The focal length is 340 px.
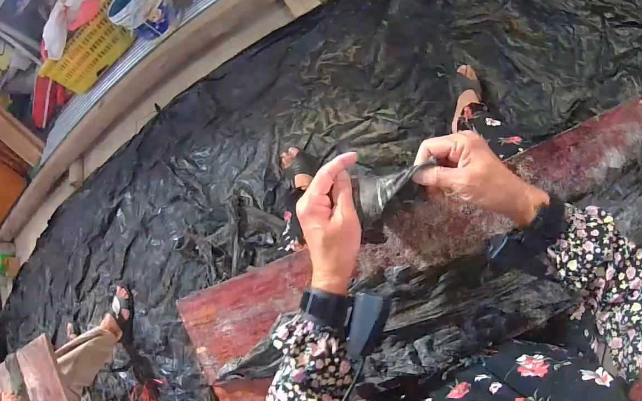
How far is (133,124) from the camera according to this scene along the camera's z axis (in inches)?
51.49

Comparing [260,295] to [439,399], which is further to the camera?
[260,295]

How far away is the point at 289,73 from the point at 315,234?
0.925 metres

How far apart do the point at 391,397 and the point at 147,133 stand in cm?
131.9

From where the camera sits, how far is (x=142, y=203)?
120.8cm

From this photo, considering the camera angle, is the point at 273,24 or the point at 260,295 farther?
the point at 273,24

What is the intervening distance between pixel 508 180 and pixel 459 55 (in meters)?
0.804

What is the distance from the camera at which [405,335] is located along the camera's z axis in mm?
441

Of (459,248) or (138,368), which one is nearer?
(459,248)

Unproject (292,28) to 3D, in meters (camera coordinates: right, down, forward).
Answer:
(-0.113, -0.655, 1.176)

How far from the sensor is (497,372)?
0.288m

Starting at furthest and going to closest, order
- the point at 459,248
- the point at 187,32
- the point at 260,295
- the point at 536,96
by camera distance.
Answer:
the point at 187,32 → the point at 536,96 → the point at 260,295 → the point at 459,248

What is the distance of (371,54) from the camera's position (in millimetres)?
1029

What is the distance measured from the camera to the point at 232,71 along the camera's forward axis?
4.022 feet

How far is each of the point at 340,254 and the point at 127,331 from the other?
115.6 cm

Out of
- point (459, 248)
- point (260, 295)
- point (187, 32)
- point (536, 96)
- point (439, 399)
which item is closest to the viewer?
point (439, 399)

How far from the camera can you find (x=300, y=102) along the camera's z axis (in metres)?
1.076

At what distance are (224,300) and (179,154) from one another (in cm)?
85.3

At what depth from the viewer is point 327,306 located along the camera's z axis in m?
0.335

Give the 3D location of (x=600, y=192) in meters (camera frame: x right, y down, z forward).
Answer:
(0.428, -0.014, 0.392)

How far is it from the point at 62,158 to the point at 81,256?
59.5cm

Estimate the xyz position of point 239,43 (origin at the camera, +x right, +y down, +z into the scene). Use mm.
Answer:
(-328, -623, 1223)

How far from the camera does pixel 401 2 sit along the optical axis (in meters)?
1.029
